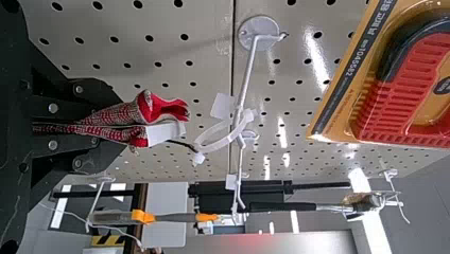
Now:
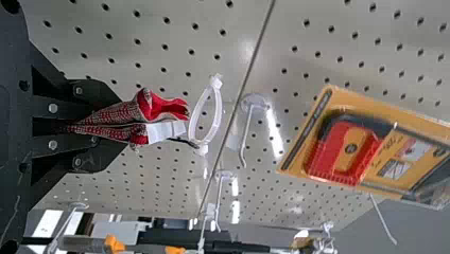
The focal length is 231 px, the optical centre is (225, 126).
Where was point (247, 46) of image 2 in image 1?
out of view
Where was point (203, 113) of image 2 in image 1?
[189, 63]
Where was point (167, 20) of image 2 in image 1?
out of view
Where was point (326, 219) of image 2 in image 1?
[388, 167]
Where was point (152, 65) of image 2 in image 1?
[79, 0]
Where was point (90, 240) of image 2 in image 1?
[118, 215]
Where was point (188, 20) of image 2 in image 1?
out of view
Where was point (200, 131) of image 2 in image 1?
[194, 89]
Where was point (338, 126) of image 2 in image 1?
[421, 46]
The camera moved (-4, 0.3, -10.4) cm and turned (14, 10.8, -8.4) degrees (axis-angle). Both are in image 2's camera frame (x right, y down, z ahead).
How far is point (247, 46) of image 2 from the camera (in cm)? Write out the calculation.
In image 1: out of view, so can't triangulate
Depth ≈ 25.3 cm
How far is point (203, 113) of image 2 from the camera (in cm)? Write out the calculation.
In image 1: (189, 63)
Lens distortion: small
Corrected for the turn = (189, 63) rotated by (-14, -10.8, 8.4) degrees = (151, 112)
Disparity in x = 151 − 203 = -52 px
Pixels from centre = 151 − 225 = -74 px
Depth = (focal length × move right − pixels from centre × move ahead) / disparity = (231 × (-4) − (-74) × (-10.4)) / (-52) = (-924 − 769.6) / (-52) = -1693.6 / (-52) = 32.6 cm
